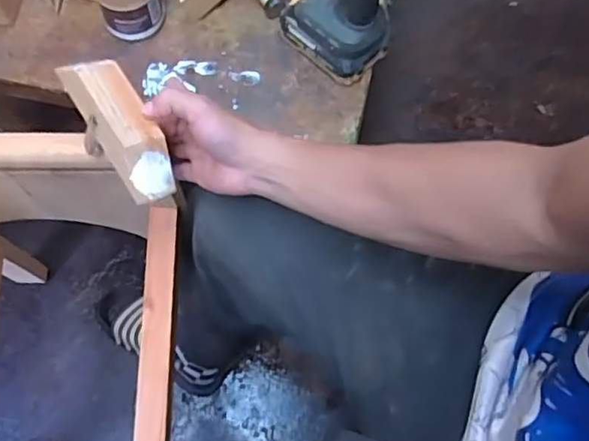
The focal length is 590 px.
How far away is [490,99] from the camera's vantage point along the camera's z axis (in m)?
1.302

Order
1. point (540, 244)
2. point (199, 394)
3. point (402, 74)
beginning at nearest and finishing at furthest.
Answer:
point (540, 244) → point (199, 394) → point (402, 74)

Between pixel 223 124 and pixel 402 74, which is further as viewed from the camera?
pixel 402 74

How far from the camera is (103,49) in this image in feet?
2.266

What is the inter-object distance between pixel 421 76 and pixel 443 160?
0.875 m

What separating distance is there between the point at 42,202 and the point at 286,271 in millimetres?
314

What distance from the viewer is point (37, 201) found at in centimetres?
67.8

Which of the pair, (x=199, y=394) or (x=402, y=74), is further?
(x=402, y=74)

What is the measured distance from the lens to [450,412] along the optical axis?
0.502m

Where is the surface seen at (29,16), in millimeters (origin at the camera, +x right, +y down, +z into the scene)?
(-320, -244, 696)

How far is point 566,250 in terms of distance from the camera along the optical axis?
41.1cm

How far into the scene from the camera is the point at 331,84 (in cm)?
68.2

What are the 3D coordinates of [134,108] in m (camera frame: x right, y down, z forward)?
(-0.144, -0.099, 0.519)

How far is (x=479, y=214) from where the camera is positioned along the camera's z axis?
0.440m

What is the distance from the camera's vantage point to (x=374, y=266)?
573mm

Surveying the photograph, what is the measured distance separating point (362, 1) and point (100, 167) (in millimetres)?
306

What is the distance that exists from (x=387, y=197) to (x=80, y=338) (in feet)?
2.737

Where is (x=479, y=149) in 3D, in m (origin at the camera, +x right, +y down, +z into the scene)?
(0.137, -0.052, 0.460)

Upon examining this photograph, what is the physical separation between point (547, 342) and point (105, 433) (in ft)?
2.670

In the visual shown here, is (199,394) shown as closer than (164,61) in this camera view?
No

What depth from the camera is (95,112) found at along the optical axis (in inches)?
20.13

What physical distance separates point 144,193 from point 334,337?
224 mm

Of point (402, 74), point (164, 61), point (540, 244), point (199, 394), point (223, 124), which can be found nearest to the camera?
point (540, 244)
